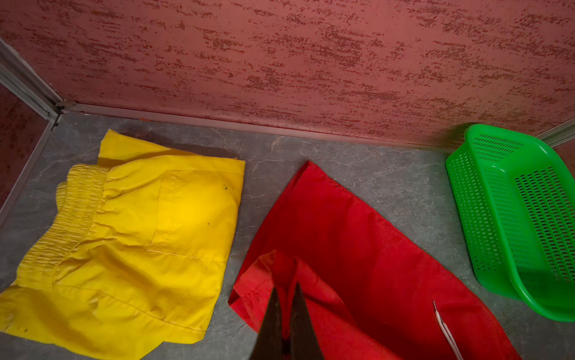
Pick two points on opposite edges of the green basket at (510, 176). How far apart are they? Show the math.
True span ≈ 35.9 cm
Opposite edges: (510, 130), (510, 297)
Apparent span = 297 - 130 = 167 px
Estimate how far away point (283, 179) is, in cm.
43.9
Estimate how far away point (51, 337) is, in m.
0.254
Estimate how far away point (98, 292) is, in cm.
26.9
